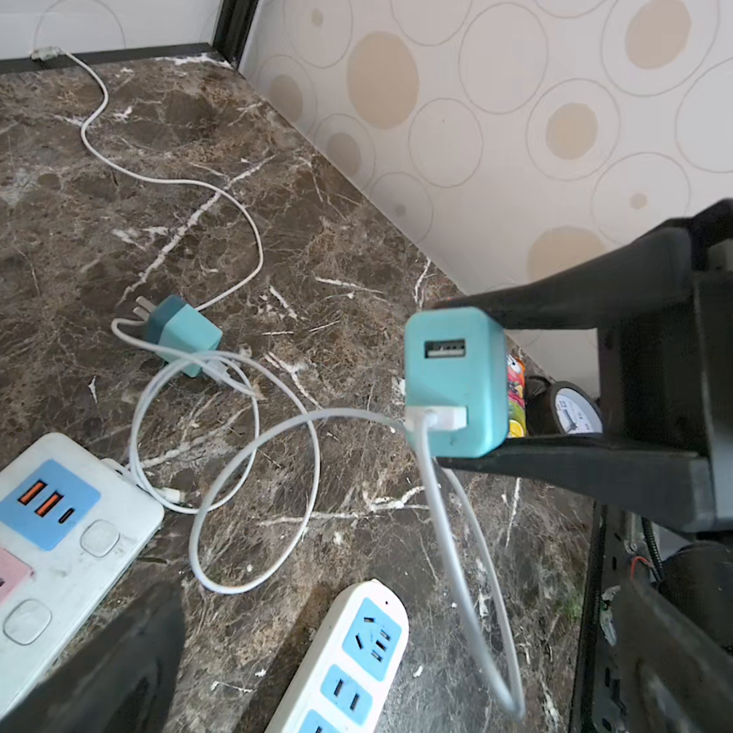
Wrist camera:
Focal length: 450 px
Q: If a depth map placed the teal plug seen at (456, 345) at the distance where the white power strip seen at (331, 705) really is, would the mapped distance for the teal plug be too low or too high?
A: Too high.
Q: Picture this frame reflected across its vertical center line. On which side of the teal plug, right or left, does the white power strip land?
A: Right.
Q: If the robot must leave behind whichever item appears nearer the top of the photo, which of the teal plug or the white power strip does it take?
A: The white power strip.
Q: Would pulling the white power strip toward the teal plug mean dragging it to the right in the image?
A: Yes.
